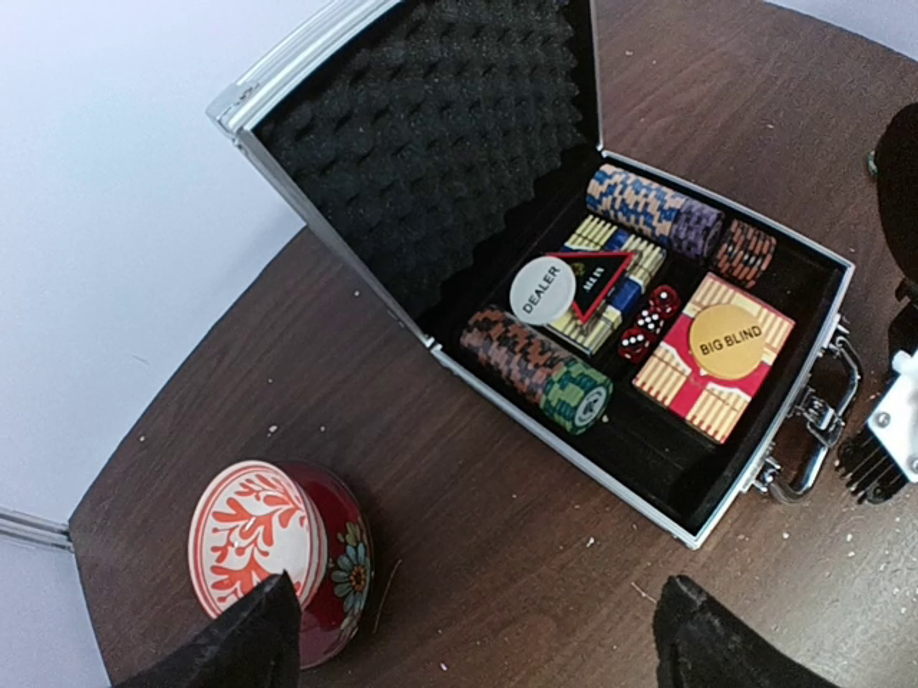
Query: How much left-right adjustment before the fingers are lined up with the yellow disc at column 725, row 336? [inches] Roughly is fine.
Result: Right: 6 inches
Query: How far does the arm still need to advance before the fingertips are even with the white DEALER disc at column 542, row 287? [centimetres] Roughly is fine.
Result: 24 centimetres
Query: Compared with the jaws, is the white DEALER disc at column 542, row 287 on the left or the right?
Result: Right
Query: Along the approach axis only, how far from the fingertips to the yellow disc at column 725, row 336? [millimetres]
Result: 178 millimetres
